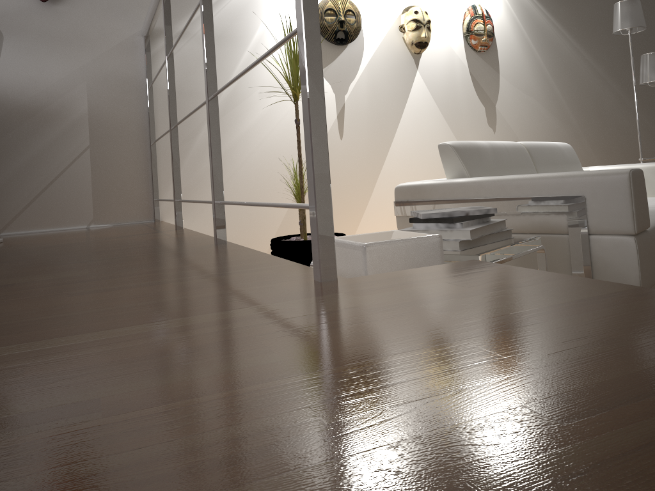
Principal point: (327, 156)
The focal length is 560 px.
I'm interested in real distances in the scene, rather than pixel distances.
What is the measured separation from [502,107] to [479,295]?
3.46m

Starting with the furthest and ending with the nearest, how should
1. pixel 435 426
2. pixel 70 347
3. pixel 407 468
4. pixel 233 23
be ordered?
pixel 233 23, pixel 70 347, pixel 435 426, pixel 407 468

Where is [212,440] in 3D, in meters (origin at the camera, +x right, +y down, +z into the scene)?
(-0.07, 0.18, 0.35)

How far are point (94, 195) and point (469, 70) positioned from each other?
2526 mm

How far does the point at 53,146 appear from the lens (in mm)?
2810

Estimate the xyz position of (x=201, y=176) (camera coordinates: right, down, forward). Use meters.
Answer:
(-0.70, 0.11, 3.09)

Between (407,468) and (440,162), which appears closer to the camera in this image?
(407,468)

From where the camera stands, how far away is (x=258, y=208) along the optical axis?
126 inches

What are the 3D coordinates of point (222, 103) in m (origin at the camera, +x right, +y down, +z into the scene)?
(-0.59, -0.29, 3.17)

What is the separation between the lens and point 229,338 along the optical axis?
23.1 inches

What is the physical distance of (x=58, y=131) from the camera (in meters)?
2.83

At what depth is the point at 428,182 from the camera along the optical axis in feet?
7.26

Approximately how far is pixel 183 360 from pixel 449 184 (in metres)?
1.73

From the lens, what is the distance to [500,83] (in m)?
3.97

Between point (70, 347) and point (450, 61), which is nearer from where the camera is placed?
point (70, 347)

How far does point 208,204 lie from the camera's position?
310 centimetres

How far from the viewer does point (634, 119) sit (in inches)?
177

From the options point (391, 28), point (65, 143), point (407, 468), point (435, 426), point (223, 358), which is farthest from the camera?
point (391, 28)

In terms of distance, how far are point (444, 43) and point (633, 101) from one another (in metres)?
1.84

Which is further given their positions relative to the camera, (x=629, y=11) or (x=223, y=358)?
(x=629, y=11)

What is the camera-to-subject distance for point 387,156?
3.57 m

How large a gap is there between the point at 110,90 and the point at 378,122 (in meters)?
1.60

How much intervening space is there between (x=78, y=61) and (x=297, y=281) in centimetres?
244
